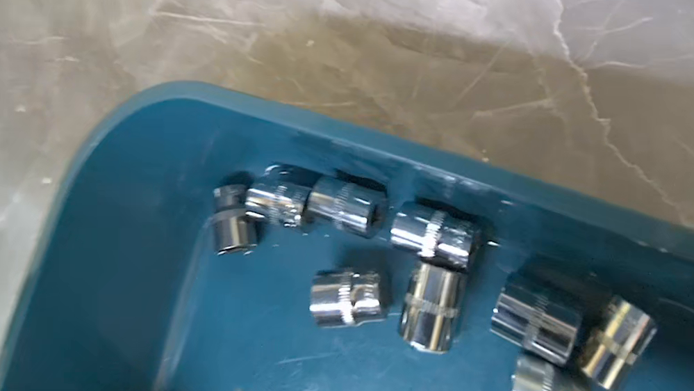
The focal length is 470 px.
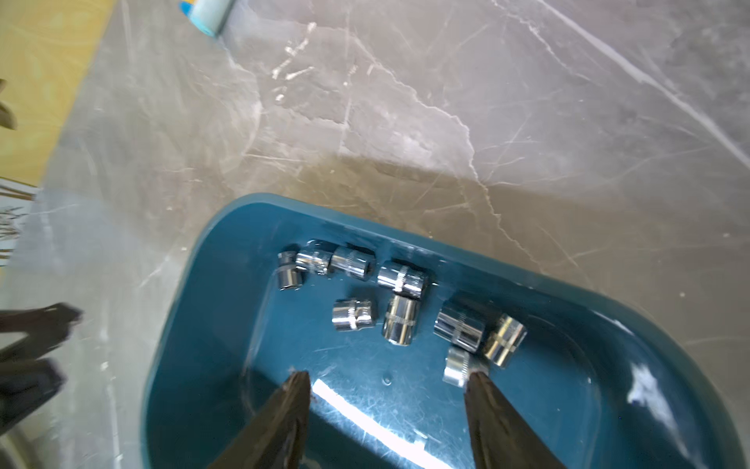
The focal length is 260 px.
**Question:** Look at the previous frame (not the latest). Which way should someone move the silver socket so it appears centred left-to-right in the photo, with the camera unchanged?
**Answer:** left

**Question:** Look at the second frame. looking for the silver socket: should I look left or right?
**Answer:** right

